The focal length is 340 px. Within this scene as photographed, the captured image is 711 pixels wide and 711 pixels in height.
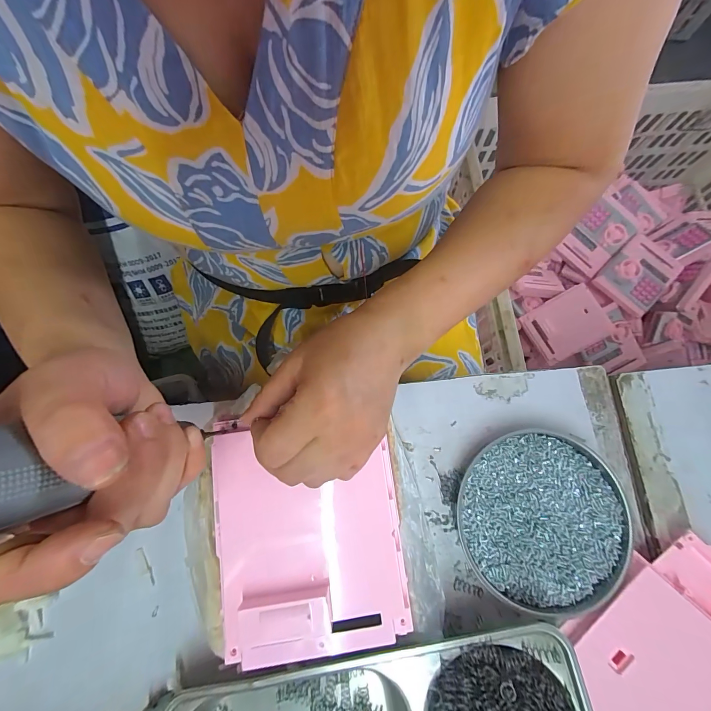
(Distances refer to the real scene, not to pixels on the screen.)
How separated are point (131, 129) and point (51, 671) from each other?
38.8 cm

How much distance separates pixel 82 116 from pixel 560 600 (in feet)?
1.391

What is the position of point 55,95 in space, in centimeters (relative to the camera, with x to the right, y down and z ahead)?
(-13.3, -11.5, 15.2)

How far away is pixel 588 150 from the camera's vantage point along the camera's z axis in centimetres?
24.2

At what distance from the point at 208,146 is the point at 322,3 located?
3.03 inches

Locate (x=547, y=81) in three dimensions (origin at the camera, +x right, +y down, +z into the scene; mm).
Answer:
(140, -201, 250)

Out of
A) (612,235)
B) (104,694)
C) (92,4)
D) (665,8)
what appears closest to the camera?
(92,4)

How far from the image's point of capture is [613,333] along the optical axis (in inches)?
30.47

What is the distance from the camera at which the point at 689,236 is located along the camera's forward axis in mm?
802

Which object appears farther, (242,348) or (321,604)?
(242,348)

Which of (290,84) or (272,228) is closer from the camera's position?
(290,84)

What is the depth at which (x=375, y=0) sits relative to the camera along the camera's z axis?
13.6cm

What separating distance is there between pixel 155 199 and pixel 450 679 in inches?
13.64

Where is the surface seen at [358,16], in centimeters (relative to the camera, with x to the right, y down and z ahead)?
(0.1, -13.8, 13.9)

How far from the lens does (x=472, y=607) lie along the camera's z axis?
0.276m

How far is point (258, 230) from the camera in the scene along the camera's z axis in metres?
0.212

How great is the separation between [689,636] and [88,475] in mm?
383

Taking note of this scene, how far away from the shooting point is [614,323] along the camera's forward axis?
2.498 feet

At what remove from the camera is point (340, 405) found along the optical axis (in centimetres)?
19.1

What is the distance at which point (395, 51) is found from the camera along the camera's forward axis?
14.9 centimetres

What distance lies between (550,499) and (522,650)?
104 mm

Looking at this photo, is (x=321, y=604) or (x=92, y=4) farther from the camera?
(x=321, y=604)

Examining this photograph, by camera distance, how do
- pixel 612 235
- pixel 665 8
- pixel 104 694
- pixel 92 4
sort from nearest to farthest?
1. pixel 92 4
2. pixel 665 8
3. pixel 104 694
4. pixel 612 235
